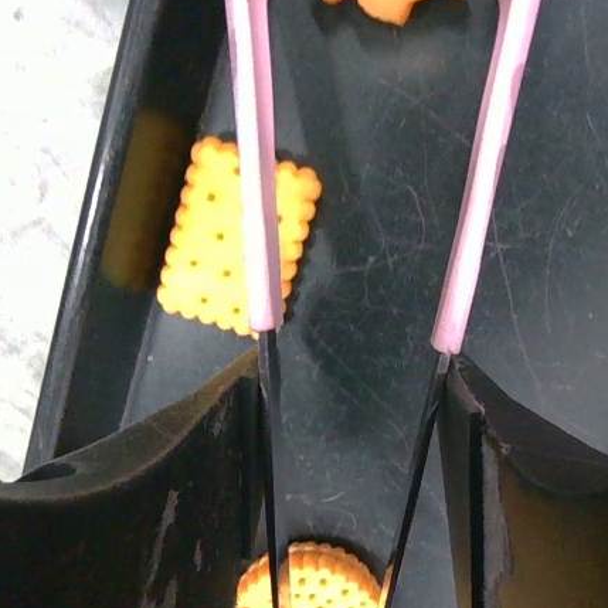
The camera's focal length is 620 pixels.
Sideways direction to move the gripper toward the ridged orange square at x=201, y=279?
Left
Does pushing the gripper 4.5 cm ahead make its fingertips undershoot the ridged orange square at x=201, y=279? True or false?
False
